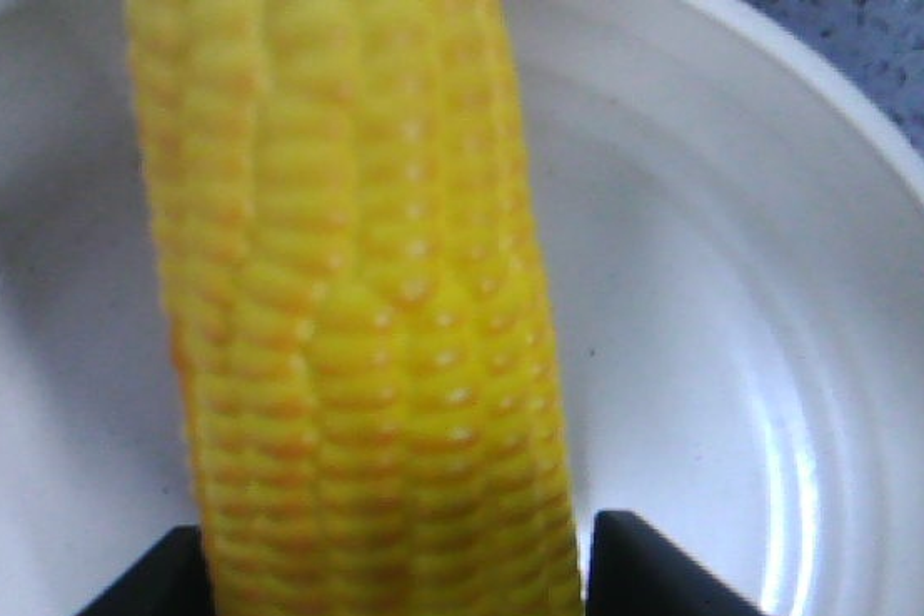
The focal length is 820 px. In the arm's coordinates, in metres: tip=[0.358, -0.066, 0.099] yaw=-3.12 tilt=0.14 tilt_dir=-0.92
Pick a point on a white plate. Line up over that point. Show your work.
White plate: pixel (753, 334)
Going straight down, the gripper lands at: (398, 579)
Offset right in the picture ≈ 0.049 m
Offset up in the picture ≈ 0.037 m
Picture right, in the arm's axes = (cos(yaw), sin(yaw)) = (cos(-3.12), sin(-3.12)) = (-1.000, -0.022)
Picture up, in the arm's axes = (-sin(yaw), cos(yaw)) = (0.022, -1.000)
Move = offset right * picture right + offset up * picture up = 0.049 * (-1.000, -0.022) + 0.037 * (0.022, -1.000) = (-0.048, -0.038) m
Target = tip + move = (0.358, -0.066) + (-0.048, -0.038) = (0.310, -0.104) m
Length of the move = sqrt((-0.048)^2 + (-0.038)^2) = 0.061 m
Lined up to begin with (within 0.02 m)? 0.061 >= 0.02, so no
